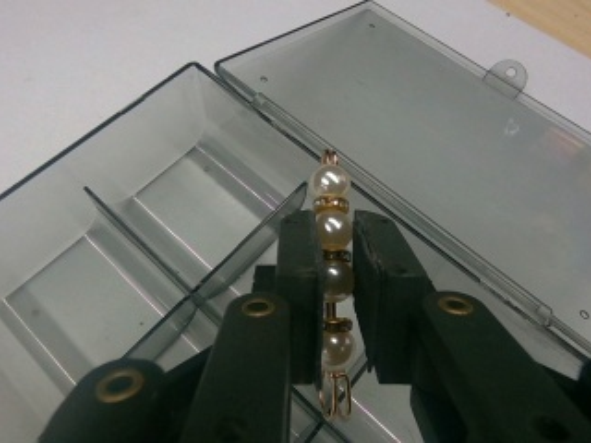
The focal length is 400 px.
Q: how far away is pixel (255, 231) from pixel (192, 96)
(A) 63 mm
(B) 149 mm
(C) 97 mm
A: A
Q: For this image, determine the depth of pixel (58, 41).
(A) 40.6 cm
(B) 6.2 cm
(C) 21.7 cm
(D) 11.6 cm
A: C
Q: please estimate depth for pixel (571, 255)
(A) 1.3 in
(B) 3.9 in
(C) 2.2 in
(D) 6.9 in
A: D
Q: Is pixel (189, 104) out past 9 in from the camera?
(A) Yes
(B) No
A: B
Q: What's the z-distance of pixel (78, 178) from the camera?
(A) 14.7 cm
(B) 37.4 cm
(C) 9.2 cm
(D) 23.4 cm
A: A
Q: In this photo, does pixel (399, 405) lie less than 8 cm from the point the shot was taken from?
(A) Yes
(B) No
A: B
